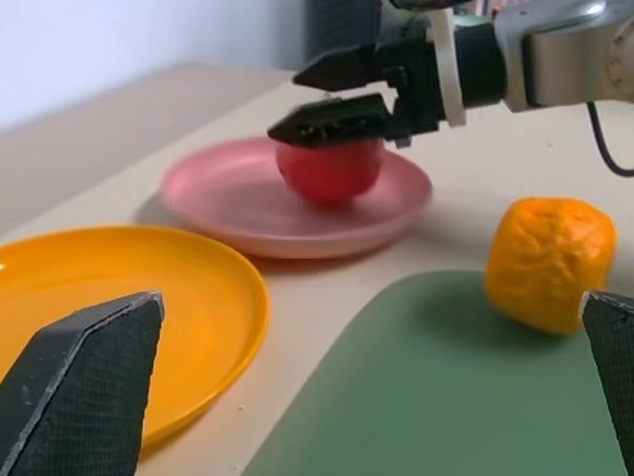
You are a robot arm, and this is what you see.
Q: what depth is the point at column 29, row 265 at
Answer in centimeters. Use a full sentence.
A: Measured from the camera, the point at column 29, row 265 is 35.4 cm away.
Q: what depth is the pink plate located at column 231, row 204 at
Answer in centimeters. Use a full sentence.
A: Measured from the camera, the pink plate located at column 231, row 204 is 43.8 cm away.
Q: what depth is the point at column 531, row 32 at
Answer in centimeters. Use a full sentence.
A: Measured from the camera, the point at column 531, row 32 is 31.6 cm away.
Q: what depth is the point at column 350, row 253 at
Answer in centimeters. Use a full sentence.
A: Measured from the camera, the point at column 350, row 253 is 38.3 cm away.
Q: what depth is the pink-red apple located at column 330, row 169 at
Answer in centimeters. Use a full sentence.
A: Measured from the camera, the pink-red apple located at column 330, row 169 is 40.4 cm away.
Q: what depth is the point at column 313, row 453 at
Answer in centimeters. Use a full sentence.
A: Measured from the camera, the point at column 313, row 453 is 23.8 cm away.
